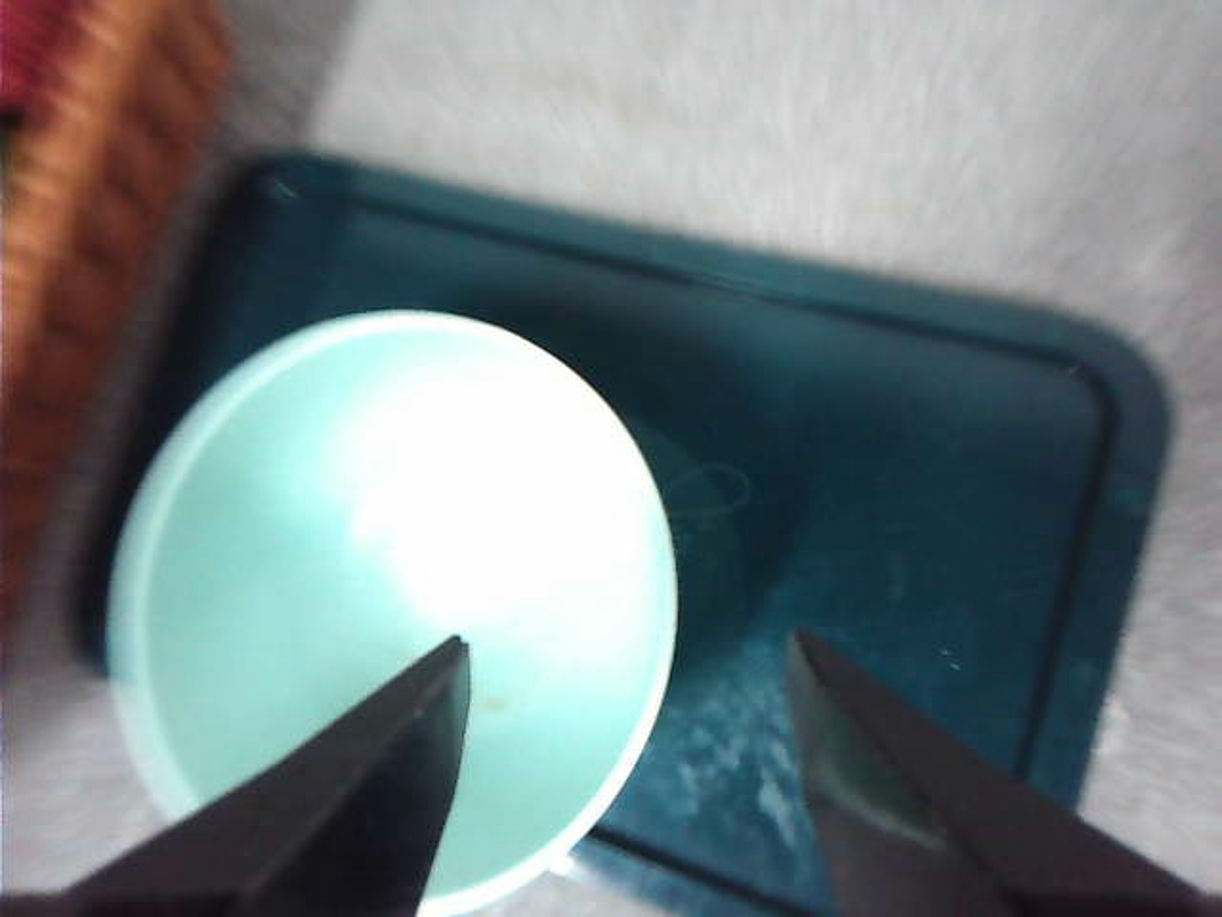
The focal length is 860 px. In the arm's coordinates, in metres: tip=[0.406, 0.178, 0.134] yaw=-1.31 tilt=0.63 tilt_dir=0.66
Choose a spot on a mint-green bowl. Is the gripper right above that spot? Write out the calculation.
Mint-green bowl: pixel (384, 595)
Spot straight below the gripper: (732, 652)
Gap right in the picture ≈ -0.091 m
Gap up in the picture ≈ 0.014 m
Picture right, in the arm's axes = (cos(yaw), sin(yaw)) = (cos(-1.31), sin(-1.31)) = (0.258, -0.966)
Picture up, in the arm's axes = (-sin(yaw), cos(yaw)) = (0.966, 0.258)
Move = gap right · picture right + gap up · picture up = -0.091 · (0.258, -0.966) + 0.014 · (0.966, 0.258) = (-0.010, 0.092) m
Target = tip + move = (0.406, 0.178) + (-0.010, 0.092) = (0.396, 0.270) m
Distance to move = √((-0.010)² + 0.092²) = 0.093 m
Lined up (within 0.02 m)? 0.093 ≥ 0.02, so no
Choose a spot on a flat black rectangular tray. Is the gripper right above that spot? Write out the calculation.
Flat black rectangular tray: pixel (917, 497)
Spot straight below the gripper: (732, 652)
Gap right in the picture ≈ 0.045 m
Gap up in the picture ≈ 0.039 m
Picture right, in the arm's axes = (cos(yaw), sin(yaw)) = (cos(-1.31), sin(-1.31)) = (0.258, -0.966)
Picture up, in the arm's axes = (-sin(yaw), cos(yaw)) = (0.966, 0.258)
Move = gap right · picture right + gap up · picture up = 0.045 · (0.258, -0.966) + 0.039 · (0.966, 0.258) = (0.049, -0.033) m
Target = tip + move = (0.406, 0.178) + (0.049, -0.033) = (0.455, 0.145) m
Distance to move = √(0.049² + (-0.033)²) = 0.059 m
Lined up (within 0.02 m)? 0.059 ≥ 0.02, so no
